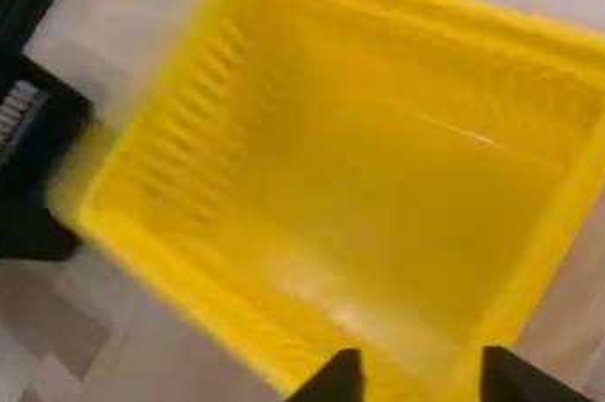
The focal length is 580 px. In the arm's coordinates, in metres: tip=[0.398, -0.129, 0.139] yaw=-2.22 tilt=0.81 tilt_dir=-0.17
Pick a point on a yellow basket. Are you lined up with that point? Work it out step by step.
Yellow basket: pixel (363, 201)
Going straight down, the gripper lands at: (467, 390)
Error right in the picture ≈ -0.055 m
Error up in the picture ≈ 0.085 m
Picture right, in the arm's axes = (cos(yaw), sin(yaw)) = (cos(-2.22), sin(-2.22)) = (-0.605, -0.797)
Picture up, in the arm's axes = (-sin(yaw), cos(yaw)) = (0.797, -0.605)
Move = error right × picture right + error up × picture up = -0.055 × (-0.605, -0.797) + 0.085 × (0.797, -0.605) = (0.101, -0.008) m
Goal = tip + move = (0.398, -0.129) + (0.101, -0.008) = (0.499, -0.137) m
Length of the move = √(0.101² + (-0.008)²) = 0.101 m
Lined up (within 0.02 m)? 0.101 ≥ 0.02, so no
